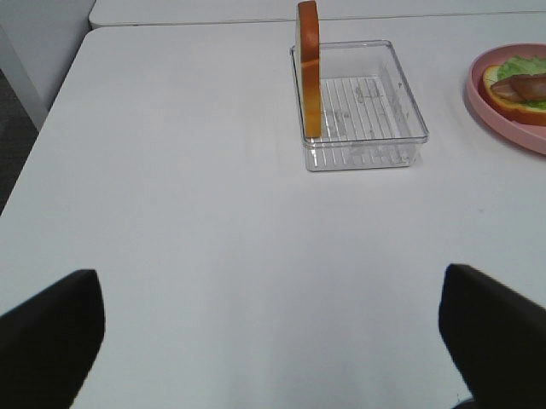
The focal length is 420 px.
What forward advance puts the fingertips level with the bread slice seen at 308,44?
356 millimetres

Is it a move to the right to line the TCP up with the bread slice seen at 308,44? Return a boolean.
True

